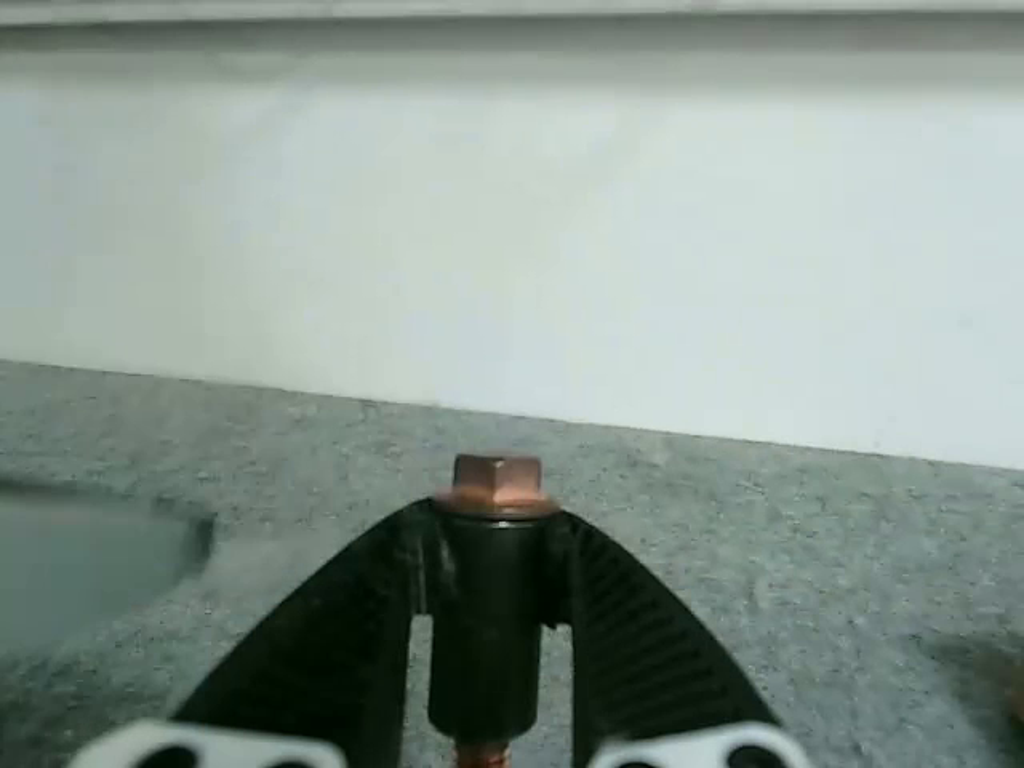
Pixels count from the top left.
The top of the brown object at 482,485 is 151 millimeters above the work surface.
